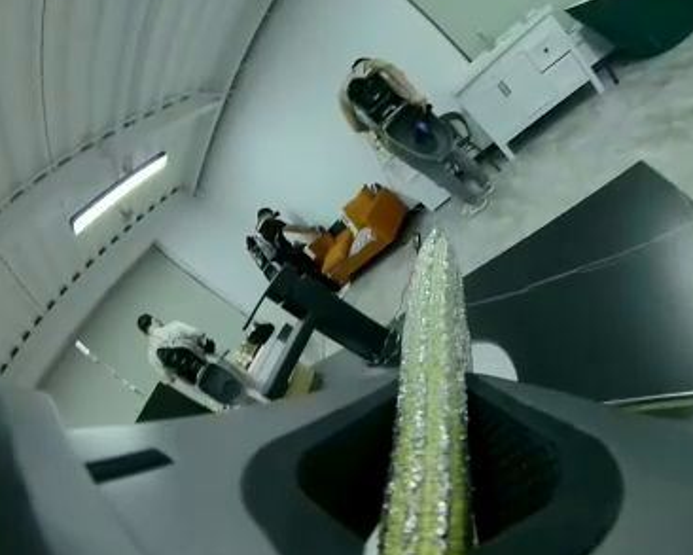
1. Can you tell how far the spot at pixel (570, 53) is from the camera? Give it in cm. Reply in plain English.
Along the camera's viewing axis, the spot at pixel (570, 53) is 127.2 centimetres out.
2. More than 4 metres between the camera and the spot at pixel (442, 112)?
Nope
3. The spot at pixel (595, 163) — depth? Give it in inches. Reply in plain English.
The spot at pixel (595, 163) appears at a camera distance of 43.6 inches.
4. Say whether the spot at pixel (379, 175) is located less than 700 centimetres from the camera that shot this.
Yep
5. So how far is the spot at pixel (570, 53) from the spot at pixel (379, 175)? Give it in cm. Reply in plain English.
Measured in 3D, the distance from the spot at pixel (570, 53) to the spot at pixel (379, 175) is 236.0 centimetres.
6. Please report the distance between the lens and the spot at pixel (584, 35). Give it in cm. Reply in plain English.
In camera coordinates, the spot at pixel (584, 35) has a depth of 124.5 centimetres.
